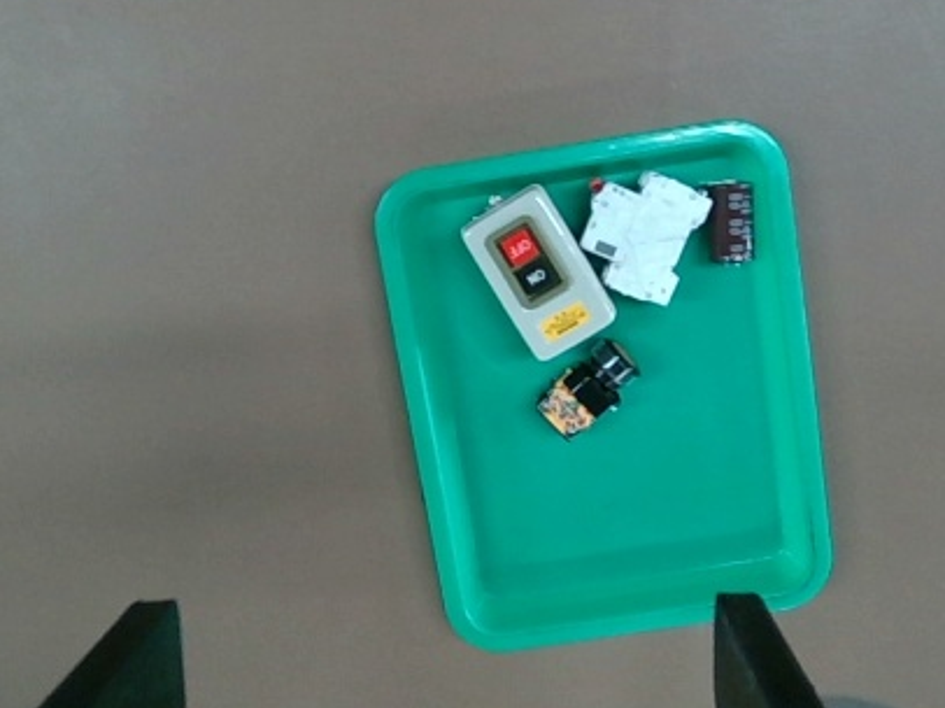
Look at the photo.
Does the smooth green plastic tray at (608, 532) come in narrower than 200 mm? no
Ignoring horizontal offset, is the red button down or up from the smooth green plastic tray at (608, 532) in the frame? up
